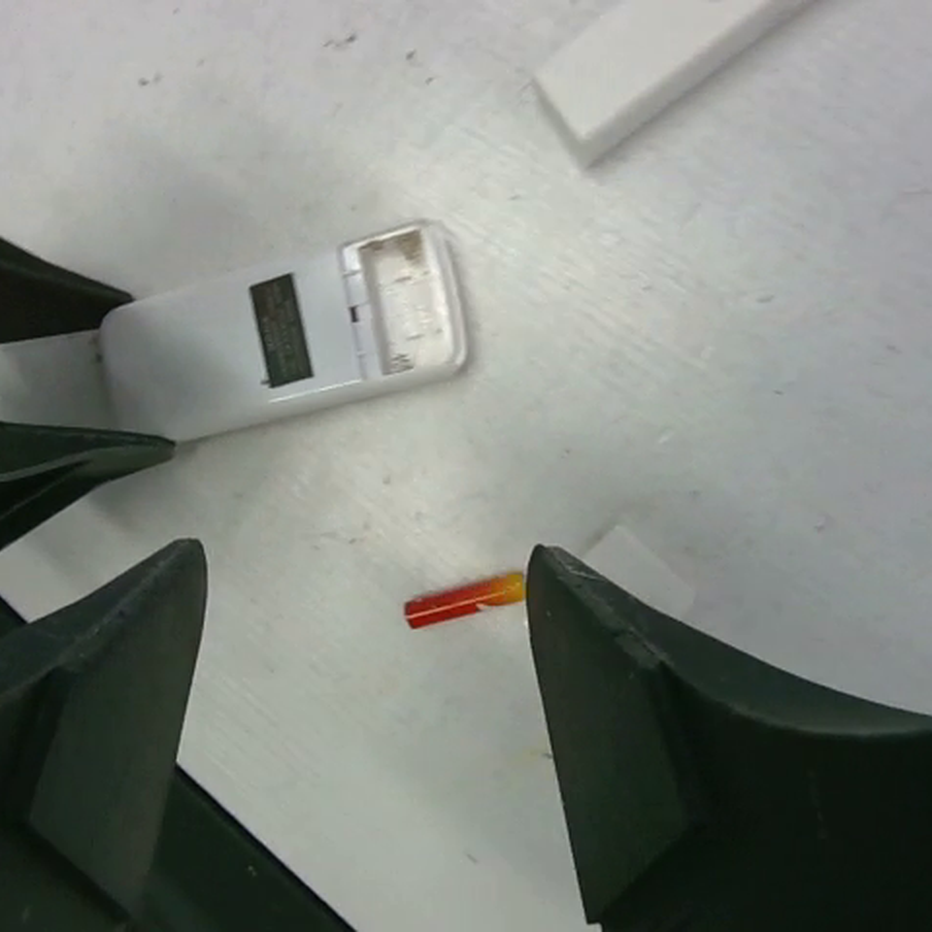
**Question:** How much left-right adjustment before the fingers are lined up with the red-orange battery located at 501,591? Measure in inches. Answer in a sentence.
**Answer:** Seen from the wrist camera, the red-orange battery located at 501,591 is offset from the fingertips by 1.8 inches right.

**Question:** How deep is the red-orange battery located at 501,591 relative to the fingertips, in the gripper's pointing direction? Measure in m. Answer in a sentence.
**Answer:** The fingertips would draw level with the red-orange battery located at 501,591 after a forward move of 0.052 metres.

